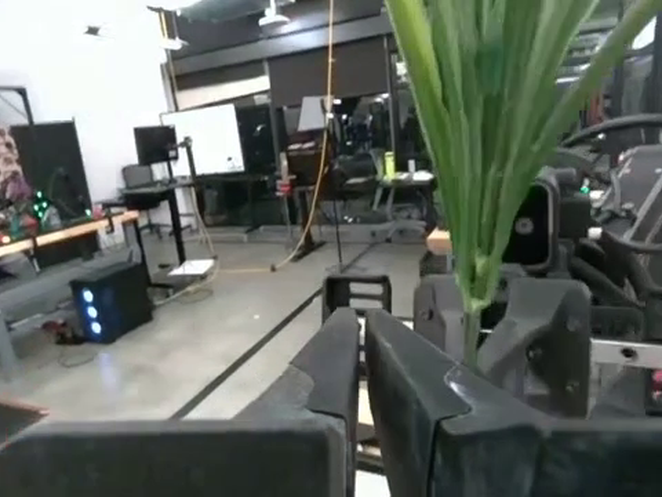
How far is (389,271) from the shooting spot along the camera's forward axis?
3852 mm

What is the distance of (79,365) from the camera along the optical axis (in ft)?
9.509

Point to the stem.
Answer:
(475, 164)

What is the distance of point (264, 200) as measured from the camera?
5.439 metres

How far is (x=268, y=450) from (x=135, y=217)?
3.769 metres

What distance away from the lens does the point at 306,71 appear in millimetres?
4974

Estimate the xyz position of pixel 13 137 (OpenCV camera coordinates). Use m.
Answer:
(-2.629, -0.918, 3.590)

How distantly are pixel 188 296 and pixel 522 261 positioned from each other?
13.278ft

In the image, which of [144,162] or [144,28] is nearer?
[144,162]

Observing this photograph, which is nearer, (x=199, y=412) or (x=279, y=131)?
(x=199, y=412)

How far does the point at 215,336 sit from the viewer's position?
315.8 centimetres

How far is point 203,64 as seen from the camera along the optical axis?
204.91 inches

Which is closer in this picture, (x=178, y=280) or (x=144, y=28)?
(x=178, y=280)

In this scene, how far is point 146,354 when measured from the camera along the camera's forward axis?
9.740ft

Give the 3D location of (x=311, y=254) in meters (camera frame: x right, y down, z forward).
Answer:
(-0.223, 0.067, 4.848)

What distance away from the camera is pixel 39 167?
3.688 m

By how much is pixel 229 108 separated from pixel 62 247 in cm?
269.0

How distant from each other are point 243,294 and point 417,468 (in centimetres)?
393.8
